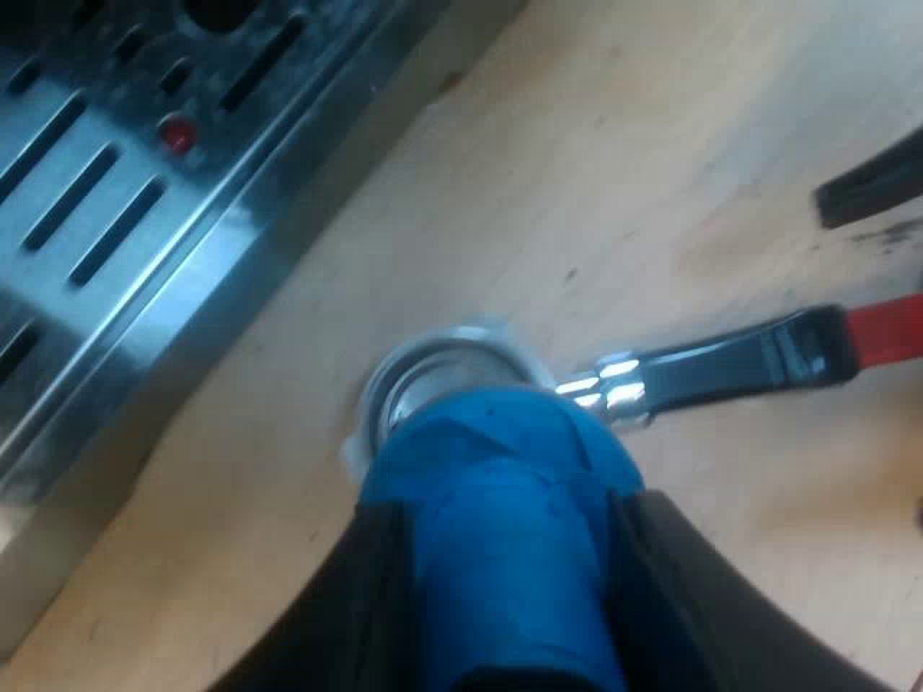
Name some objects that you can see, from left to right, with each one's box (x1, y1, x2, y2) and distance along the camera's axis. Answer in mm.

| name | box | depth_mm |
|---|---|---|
| stainless steel drip tray | [0, 0, 522, 659] | 240 |
| black handle | [637, 306, 860, 414] | 280 |

